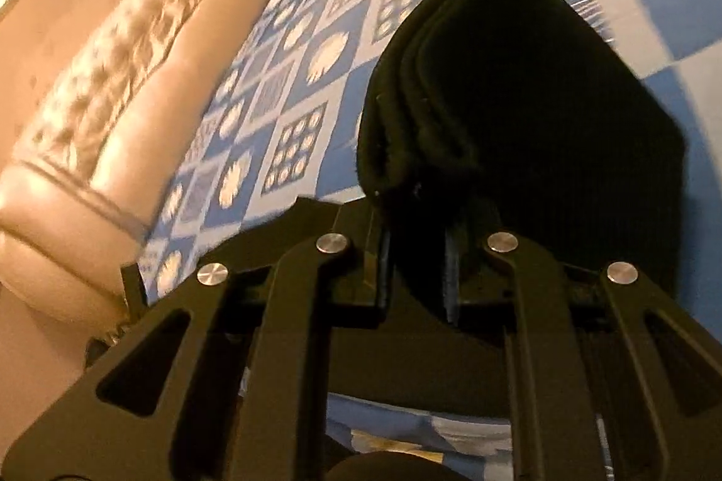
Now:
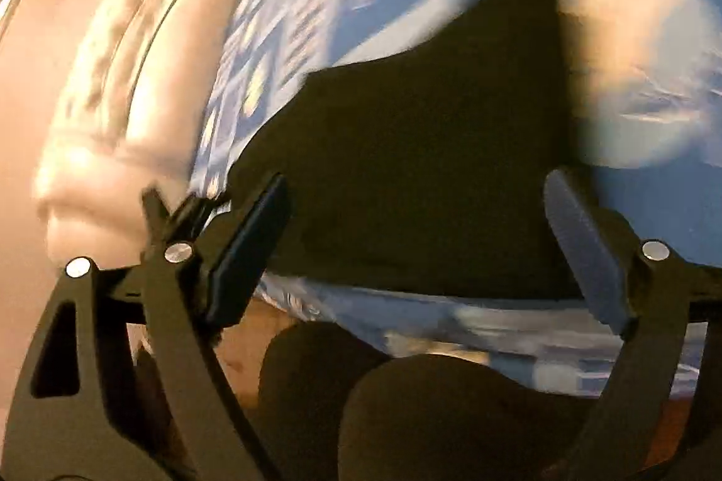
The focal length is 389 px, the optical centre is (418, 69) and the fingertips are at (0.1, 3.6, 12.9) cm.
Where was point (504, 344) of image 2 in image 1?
[464, 447]
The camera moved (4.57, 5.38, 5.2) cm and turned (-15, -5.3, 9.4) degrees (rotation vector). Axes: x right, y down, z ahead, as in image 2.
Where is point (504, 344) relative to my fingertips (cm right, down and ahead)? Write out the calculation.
In image 1: (464, 447)
Lens distortion: too large to triangulate
Depth ≈ 20.0 cm
Right of the camera ≈ 5.5 cm
Down from the camera ≈ 17.7 cm
Offset = (right, down, depth) - fingertips = (5.5, 17.7, 20.0) - (0.1, 3.6, 12.9) = (5.4, 14.1, 7.1) cm
Between the fingers? no
